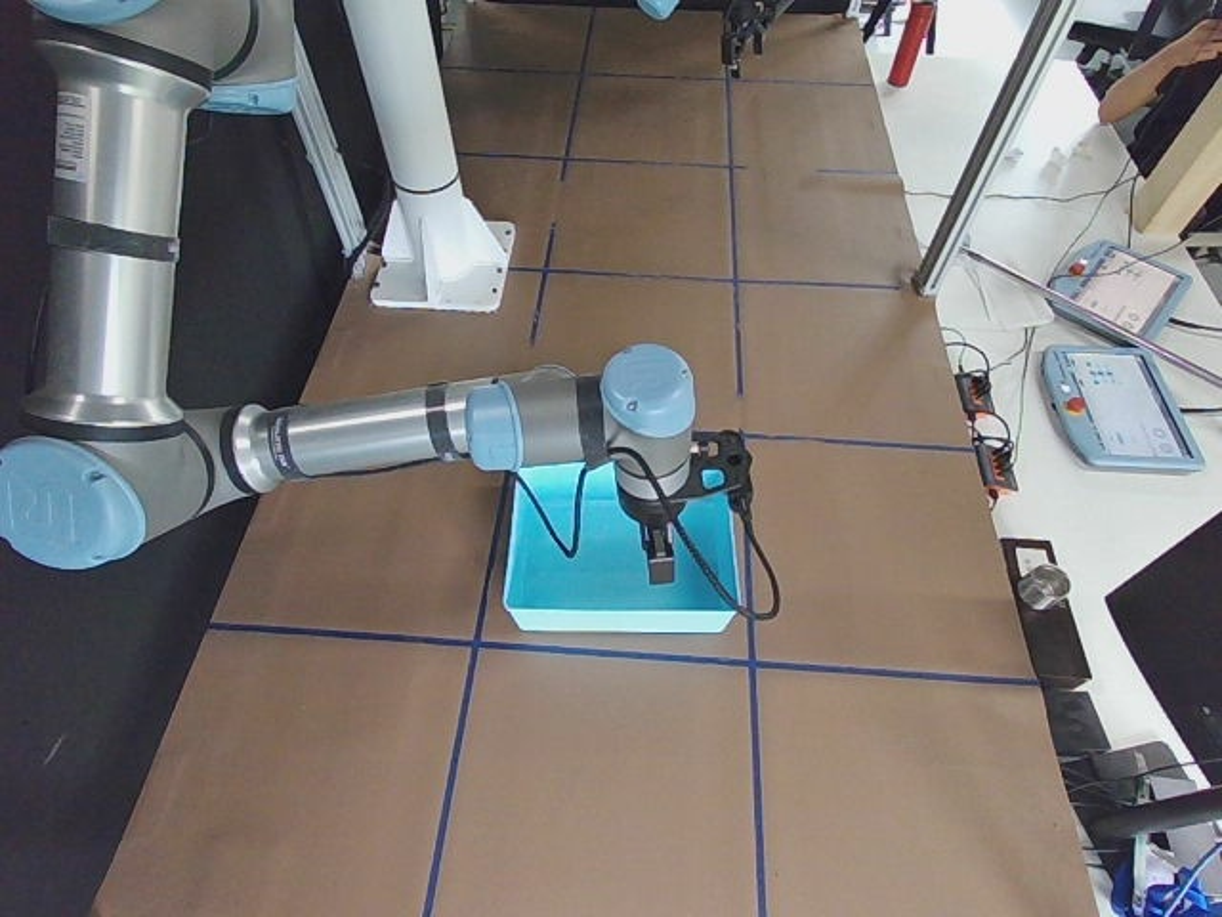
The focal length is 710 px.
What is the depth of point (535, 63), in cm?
196.5
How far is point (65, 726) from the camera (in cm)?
90.0
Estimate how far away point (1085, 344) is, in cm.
147.3
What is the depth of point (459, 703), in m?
0.976
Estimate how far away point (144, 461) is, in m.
0.590
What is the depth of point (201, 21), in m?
0.546
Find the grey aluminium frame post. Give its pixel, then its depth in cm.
(1043, 31), 102.9 cm
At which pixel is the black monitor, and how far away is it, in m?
(1169, 612), 0.906 m
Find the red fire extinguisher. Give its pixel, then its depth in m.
(917, 29), 1.955 m
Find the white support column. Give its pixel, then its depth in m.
(438, 251), 1.371 m
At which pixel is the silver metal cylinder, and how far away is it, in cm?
(1047, 585), 109.0 cm
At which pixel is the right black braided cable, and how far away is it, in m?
(569, 549), 1.104 m
